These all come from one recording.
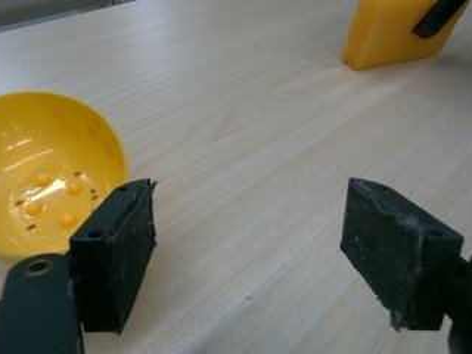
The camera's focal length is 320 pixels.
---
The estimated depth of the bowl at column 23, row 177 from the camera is 16.4 centimetres.
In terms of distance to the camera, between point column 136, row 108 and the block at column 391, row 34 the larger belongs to the block at column 391, row 34.
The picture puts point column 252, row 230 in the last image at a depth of 18.5 centimetres.
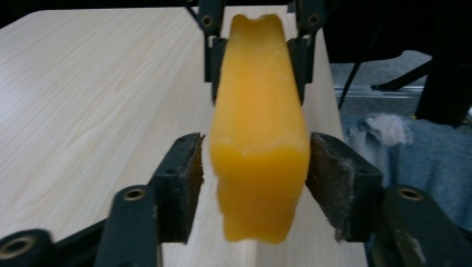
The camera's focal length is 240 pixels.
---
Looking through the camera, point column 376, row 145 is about 26.2 centimetres away.
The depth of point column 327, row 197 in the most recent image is 8.3 centimetres.
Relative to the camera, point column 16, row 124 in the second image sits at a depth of 26.0 centimetres.
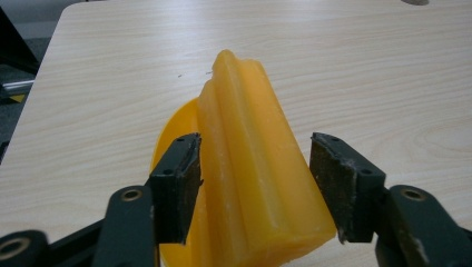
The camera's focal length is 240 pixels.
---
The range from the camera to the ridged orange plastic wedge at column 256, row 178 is 7.7 centimetres.
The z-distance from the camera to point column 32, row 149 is 20.6 centimetres.
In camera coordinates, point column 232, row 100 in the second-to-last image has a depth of 9.4 centimetres.
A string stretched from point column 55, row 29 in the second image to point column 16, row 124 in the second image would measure 26.8 centimetres.
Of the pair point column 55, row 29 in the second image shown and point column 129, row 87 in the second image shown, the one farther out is point column 55, row 29 in the second image shown.
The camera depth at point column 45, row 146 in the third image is 20.8 centimetres.
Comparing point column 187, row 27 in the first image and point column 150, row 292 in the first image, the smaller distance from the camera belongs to point column 150, row 292 in the first image.
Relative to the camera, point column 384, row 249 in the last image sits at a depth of 6.7 centimetres.
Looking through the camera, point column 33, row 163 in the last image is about 19.9 centimetres away.
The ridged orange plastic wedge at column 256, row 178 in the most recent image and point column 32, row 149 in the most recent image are 22.3 centimetres apart.
